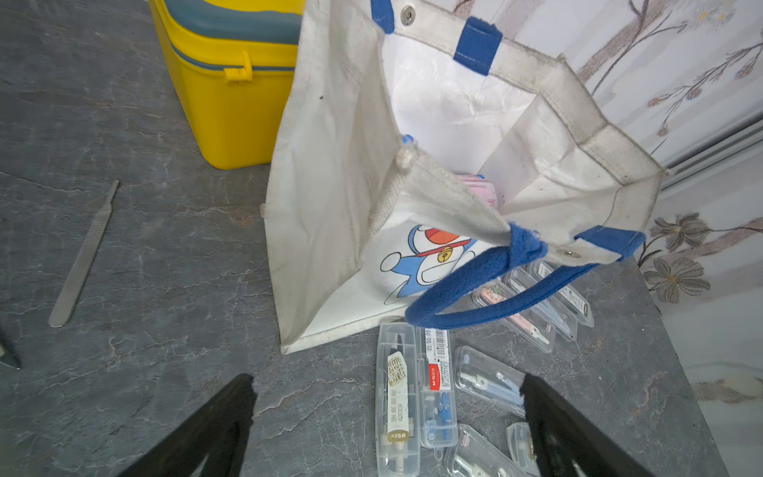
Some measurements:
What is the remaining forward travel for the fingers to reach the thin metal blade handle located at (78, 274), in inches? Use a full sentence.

The approach-axis offset between the TCP and the thin metal blade handle located at (78, 274) is 4.4 inches.

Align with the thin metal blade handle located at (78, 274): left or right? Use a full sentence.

Horizontally, the thin metal blade handle located at (78, 274) is offset from the gripper to the left.

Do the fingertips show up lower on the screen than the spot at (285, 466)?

No.

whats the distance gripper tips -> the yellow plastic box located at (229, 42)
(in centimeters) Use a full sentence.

From the fingertips, the distance to the yellow plastic box located at (229, 42) comes to 23.2 centimeters.

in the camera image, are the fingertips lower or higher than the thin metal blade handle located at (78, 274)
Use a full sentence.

The fingertips are lower in the camera image.

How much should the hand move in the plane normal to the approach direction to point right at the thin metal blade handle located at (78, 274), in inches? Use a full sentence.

The in-plane displacement from the gripper axis to the thin metal blade handle located at (78, 274) amounts to 9.6 inches left and 1.2 inches down.

